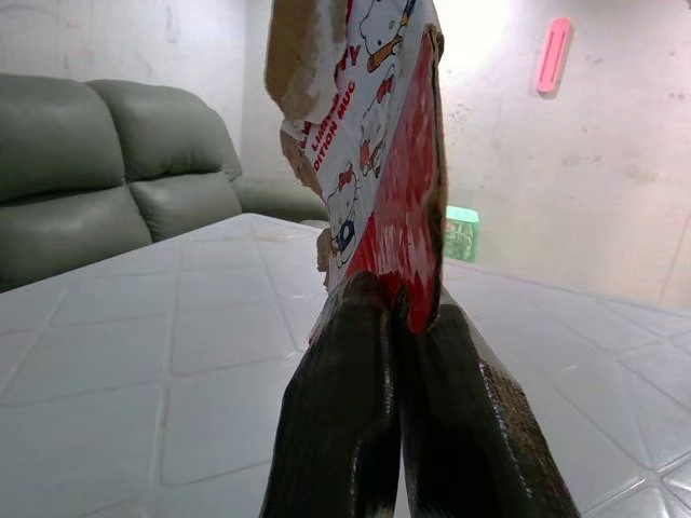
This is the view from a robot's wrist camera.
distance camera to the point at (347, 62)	16 centimeters
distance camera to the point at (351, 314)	7 centimeters
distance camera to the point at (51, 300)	44 centimeters
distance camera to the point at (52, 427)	27 centimeters
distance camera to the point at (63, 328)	39 centimeters
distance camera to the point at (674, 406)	38 centimeters
